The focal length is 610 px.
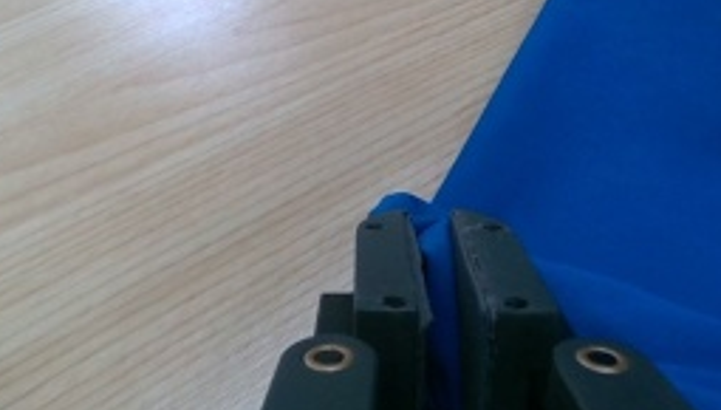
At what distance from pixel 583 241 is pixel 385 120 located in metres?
0.056

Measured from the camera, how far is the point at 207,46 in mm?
164

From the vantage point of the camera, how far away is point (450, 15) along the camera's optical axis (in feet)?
0.532

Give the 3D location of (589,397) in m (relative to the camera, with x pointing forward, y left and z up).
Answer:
(0.063, -0.024, -0.020)

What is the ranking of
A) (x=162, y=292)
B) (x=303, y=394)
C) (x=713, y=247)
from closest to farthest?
1. (x=303, y=394)
2. (x=713, y=247)
3. (x=162, y=292)

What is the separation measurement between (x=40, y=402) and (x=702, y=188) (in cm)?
13.1

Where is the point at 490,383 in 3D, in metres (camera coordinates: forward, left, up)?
(0.076, -0.016, -0.022)

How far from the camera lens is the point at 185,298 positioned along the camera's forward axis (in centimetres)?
12.3

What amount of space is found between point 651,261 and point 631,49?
0.067 m

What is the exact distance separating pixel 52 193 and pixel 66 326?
0.114 ft

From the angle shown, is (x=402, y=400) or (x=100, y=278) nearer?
(x=402, y=400)

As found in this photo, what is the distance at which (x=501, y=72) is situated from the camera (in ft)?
0.480

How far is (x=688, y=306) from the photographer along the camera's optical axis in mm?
96

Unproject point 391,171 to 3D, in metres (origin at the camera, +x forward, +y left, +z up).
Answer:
(0.136, -0.007, 0.007)

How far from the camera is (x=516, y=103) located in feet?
0.432

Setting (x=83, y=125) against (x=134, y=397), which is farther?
(x=83, y=125)

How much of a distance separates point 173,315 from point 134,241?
0.068ft

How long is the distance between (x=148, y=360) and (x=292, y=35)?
3.57 inches

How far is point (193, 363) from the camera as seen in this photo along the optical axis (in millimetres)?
116

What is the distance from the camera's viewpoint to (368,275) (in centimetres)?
8.4

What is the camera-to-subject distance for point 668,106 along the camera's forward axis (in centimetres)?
13.3

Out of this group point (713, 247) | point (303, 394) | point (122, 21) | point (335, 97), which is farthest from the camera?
point (122, 21)

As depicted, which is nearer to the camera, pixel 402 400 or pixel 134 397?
pixel 402 400
